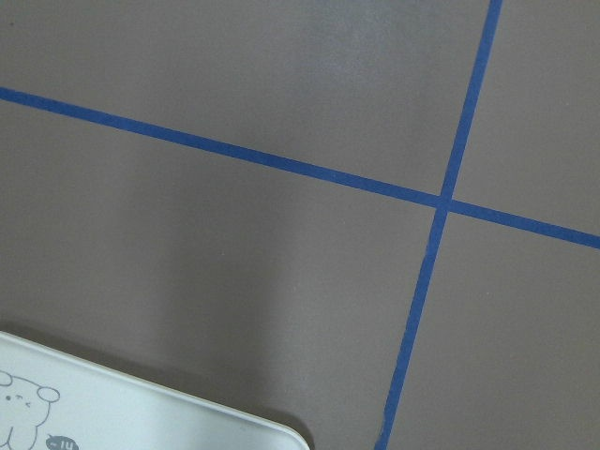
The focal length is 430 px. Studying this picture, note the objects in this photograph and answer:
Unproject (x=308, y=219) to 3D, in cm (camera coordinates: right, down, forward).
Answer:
(0.7, -0.3, 35.6)

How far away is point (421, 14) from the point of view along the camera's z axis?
350 millimetres

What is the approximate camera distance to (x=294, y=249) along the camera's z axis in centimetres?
35.7

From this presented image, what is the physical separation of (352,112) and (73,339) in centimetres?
30.0

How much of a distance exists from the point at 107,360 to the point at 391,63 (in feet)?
1.11

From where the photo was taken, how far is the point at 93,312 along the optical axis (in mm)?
360

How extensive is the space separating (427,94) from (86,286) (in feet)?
1.06

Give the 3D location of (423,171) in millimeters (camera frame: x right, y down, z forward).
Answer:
(101, -43, 354)

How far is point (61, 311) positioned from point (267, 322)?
0.17 m

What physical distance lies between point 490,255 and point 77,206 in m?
0.34

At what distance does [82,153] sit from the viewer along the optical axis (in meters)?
0.36

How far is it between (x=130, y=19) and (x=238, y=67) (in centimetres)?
9.7

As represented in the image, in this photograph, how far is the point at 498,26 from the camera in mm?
349

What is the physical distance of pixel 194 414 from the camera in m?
0.36

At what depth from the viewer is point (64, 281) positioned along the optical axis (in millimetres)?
360

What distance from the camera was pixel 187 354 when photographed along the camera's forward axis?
360 millimetres

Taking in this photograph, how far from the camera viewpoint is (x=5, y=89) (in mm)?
356

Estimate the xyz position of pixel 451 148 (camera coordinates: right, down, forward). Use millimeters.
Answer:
(123, -61, 353)
